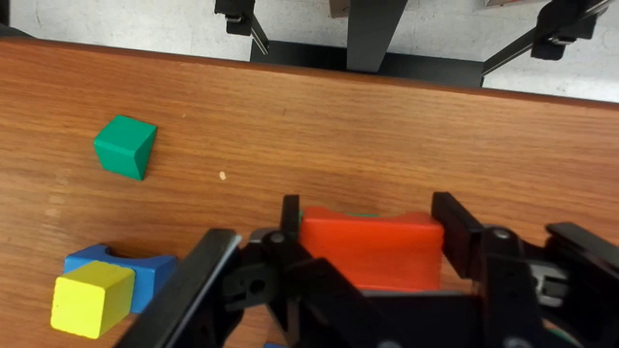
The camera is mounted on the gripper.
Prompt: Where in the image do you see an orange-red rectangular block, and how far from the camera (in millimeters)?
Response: (x=371, y=256), 166 mm

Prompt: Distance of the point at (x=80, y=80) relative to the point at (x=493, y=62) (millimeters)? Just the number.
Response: 407

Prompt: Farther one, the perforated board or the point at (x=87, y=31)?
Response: not in frame

